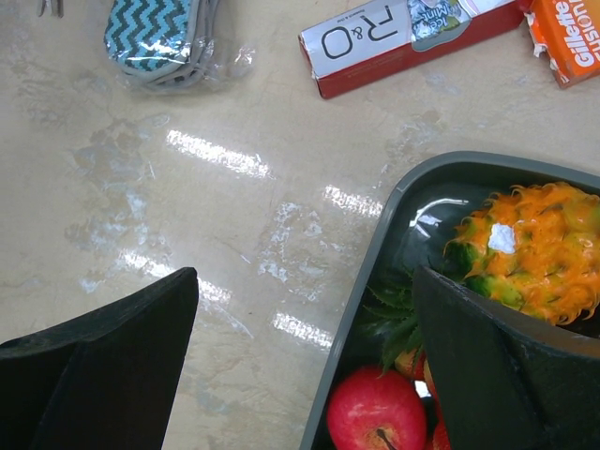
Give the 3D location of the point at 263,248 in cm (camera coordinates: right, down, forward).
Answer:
(-4.2, 1.8, 35.7)

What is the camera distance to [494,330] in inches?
3.32

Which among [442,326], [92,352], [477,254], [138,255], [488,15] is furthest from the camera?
[138,255]

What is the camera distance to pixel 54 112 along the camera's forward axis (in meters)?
0.395

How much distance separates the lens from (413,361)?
28.6cm

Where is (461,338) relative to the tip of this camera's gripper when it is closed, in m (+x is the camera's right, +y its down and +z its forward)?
(0.044, 0.012, -0.048)

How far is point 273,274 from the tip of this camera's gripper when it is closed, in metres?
0.209

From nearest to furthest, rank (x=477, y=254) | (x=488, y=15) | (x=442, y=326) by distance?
(x=442, y=326) < (x=477, y=254) < (x=488, y=15)

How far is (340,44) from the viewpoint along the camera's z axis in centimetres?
30.6

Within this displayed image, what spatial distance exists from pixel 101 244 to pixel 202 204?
119 millimetres

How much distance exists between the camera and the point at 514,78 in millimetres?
325

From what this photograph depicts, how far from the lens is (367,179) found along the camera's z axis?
13.49 inches

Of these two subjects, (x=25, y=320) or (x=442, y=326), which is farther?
(x=25, y=320)

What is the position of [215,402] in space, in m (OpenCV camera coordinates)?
(-0.091, 0.170, 0.361)

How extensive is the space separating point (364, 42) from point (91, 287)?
0.358 metres

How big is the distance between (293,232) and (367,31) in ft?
0.608

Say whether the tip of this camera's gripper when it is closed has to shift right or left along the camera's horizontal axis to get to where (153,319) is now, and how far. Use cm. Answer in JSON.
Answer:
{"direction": "left", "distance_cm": 4.3}

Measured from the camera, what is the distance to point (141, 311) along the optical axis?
99 millimetres

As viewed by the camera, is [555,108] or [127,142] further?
[127,142]

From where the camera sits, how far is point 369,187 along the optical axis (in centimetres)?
34.2

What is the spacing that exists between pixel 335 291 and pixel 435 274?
0.726ft

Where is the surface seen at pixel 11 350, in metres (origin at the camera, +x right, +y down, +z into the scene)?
(-0.056, 0.023, 0.069)

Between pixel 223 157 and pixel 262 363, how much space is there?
20.4cm

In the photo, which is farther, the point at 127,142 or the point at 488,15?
the point at 127,142

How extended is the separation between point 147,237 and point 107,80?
0.571 ft

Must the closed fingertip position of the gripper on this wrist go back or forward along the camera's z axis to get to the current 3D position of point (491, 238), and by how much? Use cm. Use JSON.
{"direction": "forward", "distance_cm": 9.9}

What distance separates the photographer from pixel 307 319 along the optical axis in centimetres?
34.9
